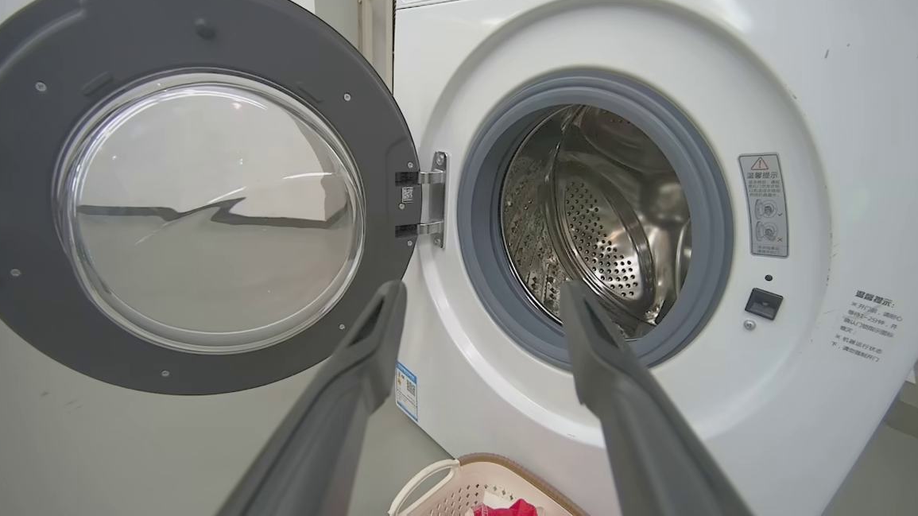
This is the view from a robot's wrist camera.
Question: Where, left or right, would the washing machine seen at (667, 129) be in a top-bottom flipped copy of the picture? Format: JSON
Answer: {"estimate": "right"}

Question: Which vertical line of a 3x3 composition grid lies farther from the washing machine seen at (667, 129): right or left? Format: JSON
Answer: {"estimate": "left"}

